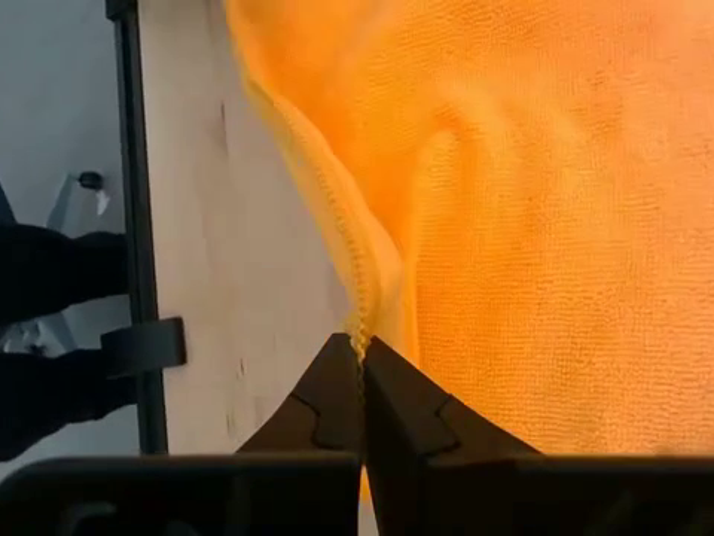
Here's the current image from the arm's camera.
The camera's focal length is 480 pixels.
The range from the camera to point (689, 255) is 6.4 in.
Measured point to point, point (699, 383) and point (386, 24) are 6.7 in apart.
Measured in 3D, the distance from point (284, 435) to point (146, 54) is 10.9 in.
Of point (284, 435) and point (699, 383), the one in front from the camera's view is point (284, 435).
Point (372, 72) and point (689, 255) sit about 5.2 in from each other.
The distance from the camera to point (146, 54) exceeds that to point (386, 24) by 2.8 in.
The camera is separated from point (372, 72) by 7.9 in.
